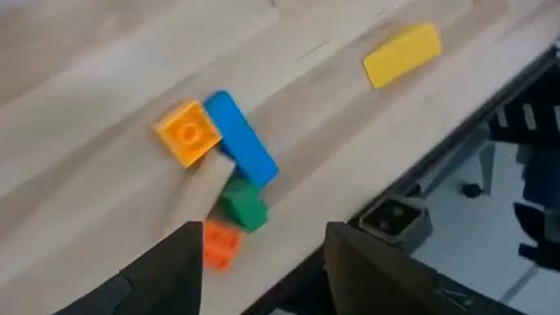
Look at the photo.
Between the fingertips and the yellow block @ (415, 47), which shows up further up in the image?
The yellow block @ (415, 47)

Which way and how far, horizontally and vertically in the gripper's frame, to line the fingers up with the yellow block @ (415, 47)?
Right: 14.6 centimeters; up: 3.2 centimeters

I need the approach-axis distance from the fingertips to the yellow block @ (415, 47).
26.1 centimeters

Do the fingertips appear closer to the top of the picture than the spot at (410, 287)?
Yes

